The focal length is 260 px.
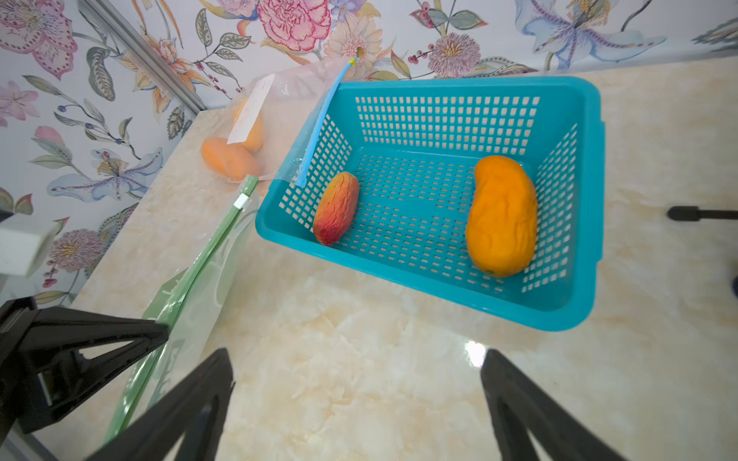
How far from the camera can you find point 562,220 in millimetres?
246

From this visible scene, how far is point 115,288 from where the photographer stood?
51.5 centimetres

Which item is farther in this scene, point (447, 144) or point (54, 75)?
point (54, 75)

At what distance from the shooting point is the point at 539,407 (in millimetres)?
68

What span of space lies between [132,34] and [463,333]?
0.894 m

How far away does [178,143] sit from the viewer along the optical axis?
2.301 ft

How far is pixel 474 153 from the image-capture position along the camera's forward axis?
38.9 centimetres

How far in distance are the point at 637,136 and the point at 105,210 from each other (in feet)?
3.380

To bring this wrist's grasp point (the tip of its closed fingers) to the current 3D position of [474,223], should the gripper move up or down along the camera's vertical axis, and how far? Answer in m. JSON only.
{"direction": "up", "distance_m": 0.049}

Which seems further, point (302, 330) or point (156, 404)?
point (302, 330)

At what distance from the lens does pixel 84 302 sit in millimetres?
523

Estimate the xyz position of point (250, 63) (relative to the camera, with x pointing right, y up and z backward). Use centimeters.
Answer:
(-25.4, 33.7, -59.3)

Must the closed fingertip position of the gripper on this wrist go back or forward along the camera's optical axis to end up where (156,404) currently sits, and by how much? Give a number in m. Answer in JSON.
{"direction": "back", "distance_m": 0.026}

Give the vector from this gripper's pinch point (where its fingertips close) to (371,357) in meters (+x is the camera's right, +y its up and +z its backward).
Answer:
(0.012, -0.107, -0.224)

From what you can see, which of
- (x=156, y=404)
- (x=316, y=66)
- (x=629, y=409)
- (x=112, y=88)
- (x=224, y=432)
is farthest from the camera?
(x=112, y=88)

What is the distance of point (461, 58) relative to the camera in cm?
46.9

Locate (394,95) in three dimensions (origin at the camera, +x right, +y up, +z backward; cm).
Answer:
(5.0, 17.1, -37.7)

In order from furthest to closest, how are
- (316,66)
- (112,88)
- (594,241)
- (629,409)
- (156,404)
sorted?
(112,88)
(316,66)
(629,409)
(594,241)
(156,404)

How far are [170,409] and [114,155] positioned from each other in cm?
80.9

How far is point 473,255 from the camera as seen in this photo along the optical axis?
0.942ft

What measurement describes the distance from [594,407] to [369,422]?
0.221 m

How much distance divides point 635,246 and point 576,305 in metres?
0.179

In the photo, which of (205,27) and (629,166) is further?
(205,27)

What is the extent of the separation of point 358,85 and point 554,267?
33.3cm

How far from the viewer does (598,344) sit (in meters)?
0.263

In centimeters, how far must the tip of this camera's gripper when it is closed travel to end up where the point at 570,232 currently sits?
22.9

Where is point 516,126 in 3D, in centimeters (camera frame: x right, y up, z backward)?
(20.3, 11.5, -33.6)
